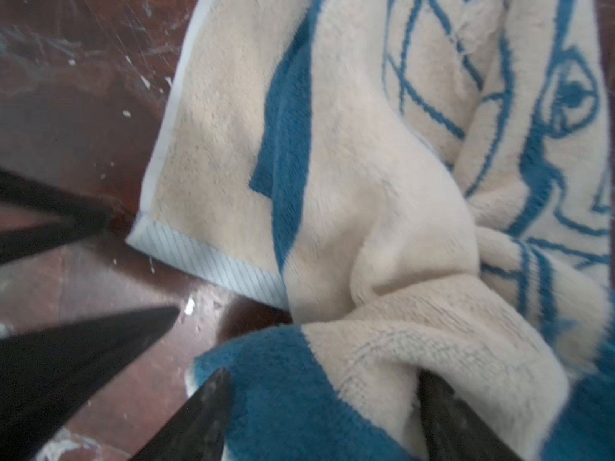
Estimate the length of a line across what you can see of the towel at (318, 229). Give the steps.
True size ≈ 24.8 cm
Edge pixels: (132, 230), (610, 229)
Size in pixels = √((610 − 132)² + (230 − 229)²) = 478 px
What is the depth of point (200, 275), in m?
0.141
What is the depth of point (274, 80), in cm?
12.7
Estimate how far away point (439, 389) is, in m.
0.080
